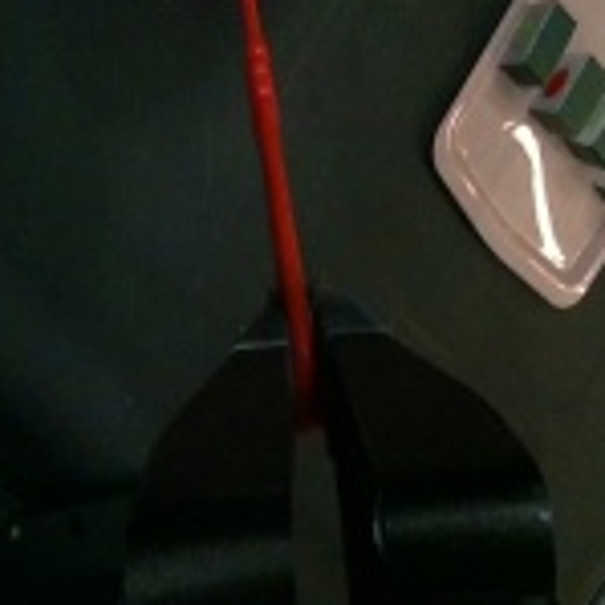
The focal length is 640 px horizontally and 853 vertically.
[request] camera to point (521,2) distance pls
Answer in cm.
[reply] 41.1 cm
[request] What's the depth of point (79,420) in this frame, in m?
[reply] 0.422 m
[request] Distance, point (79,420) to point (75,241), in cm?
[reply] 9.1 cm
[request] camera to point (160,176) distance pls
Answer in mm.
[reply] 396 mm
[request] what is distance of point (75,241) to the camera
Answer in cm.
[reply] 39.6 cm
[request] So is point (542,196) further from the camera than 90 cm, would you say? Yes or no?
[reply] no
